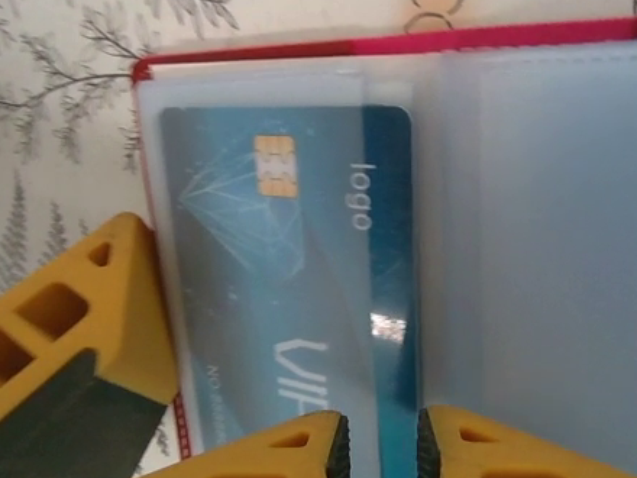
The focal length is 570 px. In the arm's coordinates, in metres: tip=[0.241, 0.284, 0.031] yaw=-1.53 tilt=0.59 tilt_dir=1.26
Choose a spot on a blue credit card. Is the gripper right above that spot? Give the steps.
Blue credit card: pixel (290, 197)
Spot straight below the gripper: (415, 406)
Error right in the image ~ -0.025 m
Error up in the image ~ 0.036 m
Image right, in the arm's axes = (cos(yaw), sin(yaw)) = (cos(-1.53), sin(-1.53)) = (0.041, -0.999)
Image up, in the arm's axes = (-sin(yaw), cos(yaw)) = (0.999, 0.041)
Move = error right * image right + error up * image up = -0.025 * (0.041, -0.999) + 0.036 * (0.999, 0.041) = (0.035, 0.026) m
New position = tip + move = (0.241, 0.284) + (0.035, 0.026) = (0.276, 0.310) m
Length of the move = sqrt(0.035**2 + 0.026**2) = 0.044 m
Lined up (within 0.02 m)? 0.044 >= 0.02, so no
